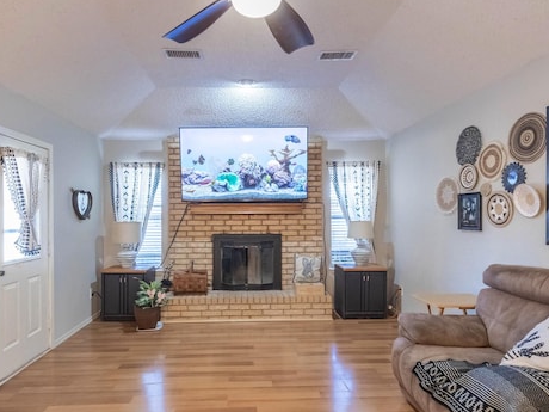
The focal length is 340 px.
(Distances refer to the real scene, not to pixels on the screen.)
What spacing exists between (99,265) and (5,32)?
324cm

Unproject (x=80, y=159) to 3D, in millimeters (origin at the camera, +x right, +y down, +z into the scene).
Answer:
(-2511, -600, 4179)

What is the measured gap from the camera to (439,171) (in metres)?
3.90

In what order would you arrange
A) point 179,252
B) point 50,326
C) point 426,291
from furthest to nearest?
point 179,252 > point 426,291 > point 50,326

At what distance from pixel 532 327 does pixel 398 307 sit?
2.67 meters

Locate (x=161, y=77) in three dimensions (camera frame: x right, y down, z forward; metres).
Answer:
(-1.29, -1.47, 3.77)

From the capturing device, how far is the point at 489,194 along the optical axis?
3.14 metres

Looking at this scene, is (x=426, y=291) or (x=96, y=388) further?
(x=426, y=291)

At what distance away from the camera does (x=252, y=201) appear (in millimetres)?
4826

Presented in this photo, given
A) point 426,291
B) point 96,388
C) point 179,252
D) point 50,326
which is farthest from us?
point 179,252

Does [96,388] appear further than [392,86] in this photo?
No

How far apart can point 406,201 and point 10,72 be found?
4.60 meters

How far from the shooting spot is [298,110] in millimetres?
4665

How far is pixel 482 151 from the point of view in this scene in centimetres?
322

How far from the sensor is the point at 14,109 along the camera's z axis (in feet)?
9.55

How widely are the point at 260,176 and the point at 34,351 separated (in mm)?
3274

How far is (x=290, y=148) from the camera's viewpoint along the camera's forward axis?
15.5ft

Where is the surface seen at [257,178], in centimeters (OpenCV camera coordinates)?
(-26, -39, 475)

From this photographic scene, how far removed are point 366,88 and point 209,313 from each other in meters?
3.47

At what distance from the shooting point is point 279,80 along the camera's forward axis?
155 inches

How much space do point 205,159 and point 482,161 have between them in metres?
3.23

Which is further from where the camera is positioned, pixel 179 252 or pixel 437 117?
pixel 179 252

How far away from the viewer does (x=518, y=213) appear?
9.28 ft
